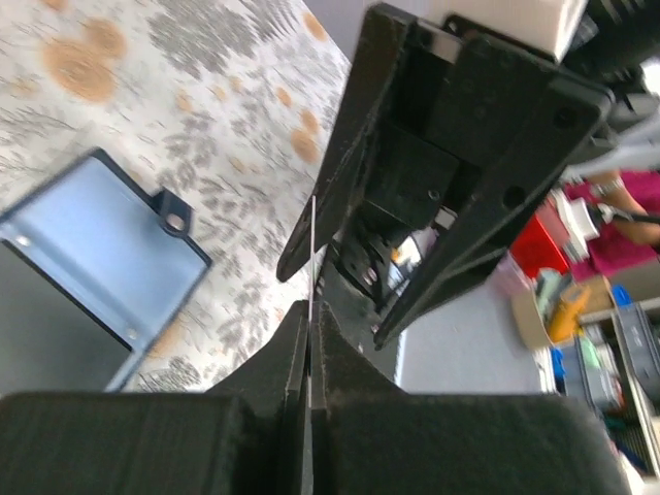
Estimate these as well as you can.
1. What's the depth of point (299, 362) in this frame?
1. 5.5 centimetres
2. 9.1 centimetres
2
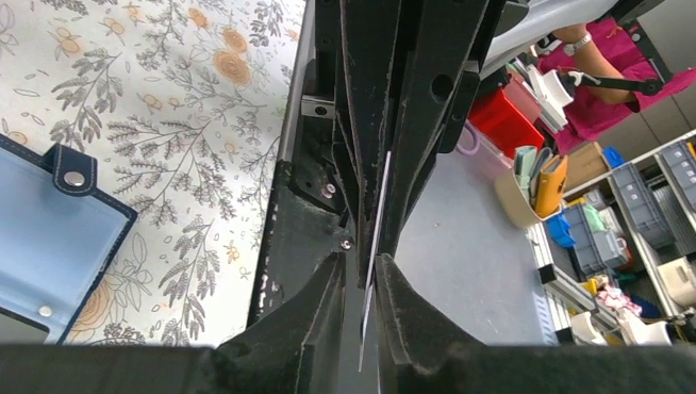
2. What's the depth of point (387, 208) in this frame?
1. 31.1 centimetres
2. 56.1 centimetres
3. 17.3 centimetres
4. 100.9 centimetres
3
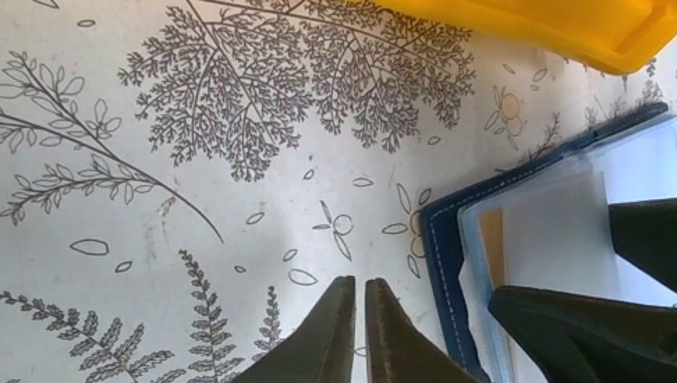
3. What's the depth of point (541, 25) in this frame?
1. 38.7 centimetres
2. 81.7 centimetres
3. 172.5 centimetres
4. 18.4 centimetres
4
